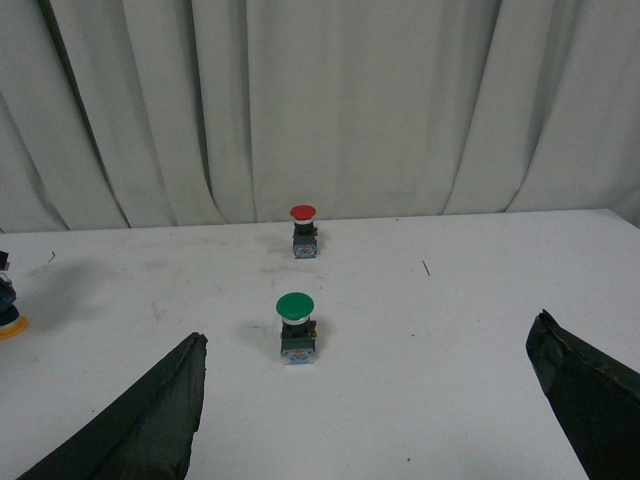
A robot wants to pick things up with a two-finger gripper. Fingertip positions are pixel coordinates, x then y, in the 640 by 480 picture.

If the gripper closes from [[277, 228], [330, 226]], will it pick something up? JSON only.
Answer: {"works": true}

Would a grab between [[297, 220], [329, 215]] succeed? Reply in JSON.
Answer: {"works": false, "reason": "slips"}

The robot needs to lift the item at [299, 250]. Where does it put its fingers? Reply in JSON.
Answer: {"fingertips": [[286, 232], [320, 225]]}

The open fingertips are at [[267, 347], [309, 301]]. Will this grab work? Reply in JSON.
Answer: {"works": true}

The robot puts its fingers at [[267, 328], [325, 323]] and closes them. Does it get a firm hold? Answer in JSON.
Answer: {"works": true}

